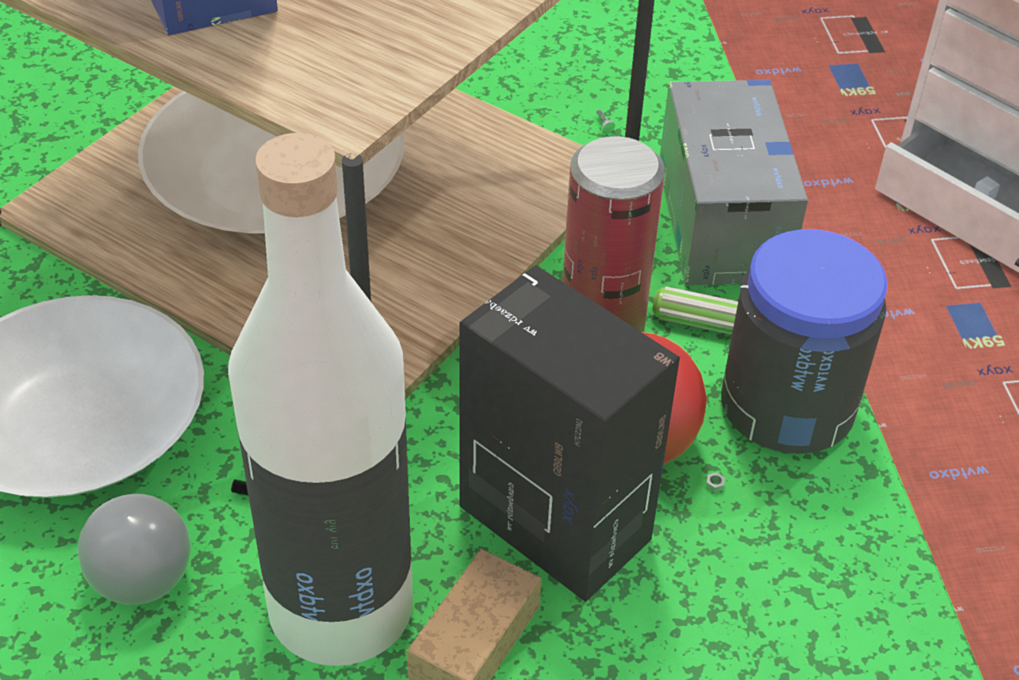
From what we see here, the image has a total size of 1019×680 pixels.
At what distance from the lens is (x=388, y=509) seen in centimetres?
69.2

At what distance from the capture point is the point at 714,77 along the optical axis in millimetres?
1115

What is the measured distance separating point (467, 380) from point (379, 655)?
0.149m

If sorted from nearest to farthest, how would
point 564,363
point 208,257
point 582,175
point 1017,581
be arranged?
point 564,363 → point 582,175 → point 208,257 → point 1017,581

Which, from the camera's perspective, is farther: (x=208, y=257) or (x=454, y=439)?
(x=208, y=257)

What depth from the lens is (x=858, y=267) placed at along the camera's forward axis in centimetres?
81.3

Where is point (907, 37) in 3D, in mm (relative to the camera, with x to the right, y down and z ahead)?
(685, -521, 2575)

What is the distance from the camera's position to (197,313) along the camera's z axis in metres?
0.921

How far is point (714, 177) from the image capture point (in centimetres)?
92.5

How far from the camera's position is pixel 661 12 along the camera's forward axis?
3.845 ft

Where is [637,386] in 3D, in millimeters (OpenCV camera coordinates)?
(60, 22, 699)

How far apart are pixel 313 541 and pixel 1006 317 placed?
64.30 inches

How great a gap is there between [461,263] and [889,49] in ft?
5.857

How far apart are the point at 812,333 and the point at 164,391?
37.3 centimetres

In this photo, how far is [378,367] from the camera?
2.082 ft

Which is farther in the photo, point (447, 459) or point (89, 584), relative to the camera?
point (447, 459)

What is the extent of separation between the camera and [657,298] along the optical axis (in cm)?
92.7
